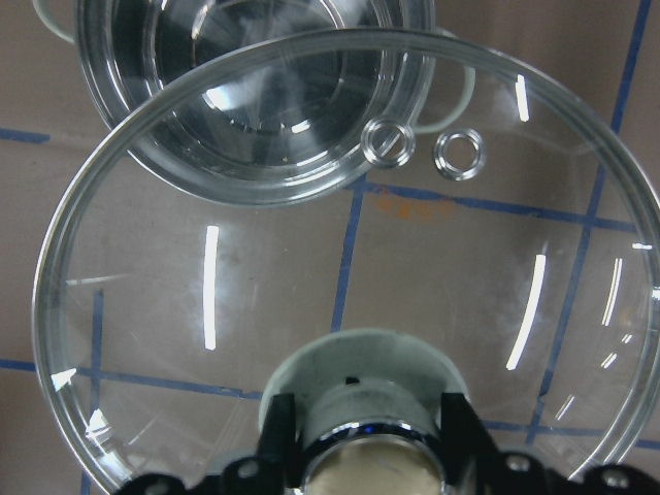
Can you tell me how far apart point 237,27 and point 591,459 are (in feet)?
1.308

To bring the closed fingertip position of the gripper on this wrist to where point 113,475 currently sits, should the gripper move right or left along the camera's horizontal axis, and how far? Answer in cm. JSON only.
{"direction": "left", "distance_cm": 10.5}

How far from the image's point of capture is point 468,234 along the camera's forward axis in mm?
478

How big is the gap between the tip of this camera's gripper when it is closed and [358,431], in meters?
0.035

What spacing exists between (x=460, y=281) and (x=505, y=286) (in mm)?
46

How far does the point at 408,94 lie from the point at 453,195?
0.146 metres

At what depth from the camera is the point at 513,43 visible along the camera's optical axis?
44.7cm

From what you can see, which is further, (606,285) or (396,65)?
(606,285)

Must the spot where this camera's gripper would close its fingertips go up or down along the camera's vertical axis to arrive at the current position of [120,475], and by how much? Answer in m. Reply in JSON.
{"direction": "down", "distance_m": 0.041}

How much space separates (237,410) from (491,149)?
351mm

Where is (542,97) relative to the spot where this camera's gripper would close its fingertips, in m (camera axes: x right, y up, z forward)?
(0.072, 0.117, 0.030)

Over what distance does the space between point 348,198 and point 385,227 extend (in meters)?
0.047

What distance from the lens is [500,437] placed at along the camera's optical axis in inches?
20.15

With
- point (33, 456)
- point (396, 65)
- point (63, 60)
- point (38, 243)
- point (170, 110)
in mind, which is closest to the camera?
point (170, 110)

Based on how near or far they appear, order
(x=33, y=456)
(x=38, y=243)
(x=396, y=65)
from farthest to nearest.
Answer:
(x=33, y=456) > (x=38, y=243) > (x=396, y=65)

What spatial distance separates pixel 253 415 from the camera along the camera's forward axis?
1.530 ft

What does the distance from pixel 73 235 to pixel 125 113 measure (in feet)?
0.610

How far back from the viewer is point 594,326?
0.475 metres

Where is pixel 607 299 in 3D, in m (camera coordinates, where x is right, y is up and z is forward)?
(0.270, -0.051, 0.469)

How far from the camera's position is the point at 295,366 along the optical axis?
0.510 feet

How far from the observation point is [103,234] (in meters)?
0.437

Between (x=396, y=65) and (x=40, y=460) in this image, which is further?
(x=40, y=460)

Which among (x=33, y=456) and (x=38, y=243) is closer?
(x=38, y=243)

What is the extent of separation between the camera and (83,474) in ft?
1.739

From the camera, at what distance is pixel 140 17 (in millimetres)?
355

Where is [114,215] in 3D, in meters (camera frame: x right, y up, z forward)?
(-0.199, 0.030, 0.439)

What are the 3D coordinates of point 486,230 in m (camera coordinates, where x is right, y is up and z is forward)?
(0.153, 0.017, 0.478)
